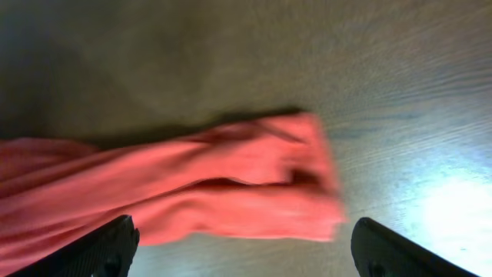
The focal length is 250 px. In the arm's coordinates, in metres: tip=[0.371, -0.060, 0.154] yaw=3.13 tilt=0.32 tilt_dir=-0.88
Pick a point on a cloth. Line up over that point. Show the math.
Cloth: pixel (238, 181)
Where the gripper would land: (277, 146)
Error right in the image ≈ -0.038 m
Error up in the image ≈ -0.037 m
Image right, in the arm's axes = (cos(yaw), sin(yaw)) = (cos(3.13), sin(3.13)) = (-1.000, 0.012)
Image up, in the arm's axes = (-sin(yaw), cos(yaw)) = (-0.012, -1.000)
Move = error right × image right + error up × image up = -0.038 × (-1.000, 0.012) + (-0.037) × (-0.012, -1.000) = (0.038, 0.037) m
New position = tip + move = (0.371, -0.060) + (0.038, 0.037) = (0.409, -0.023) m
Distance to move = √(0.038² + 0.037²) = 0.053 m
Lined up already (within 0.02 m)? 0.053 ≥ 0.02, so no
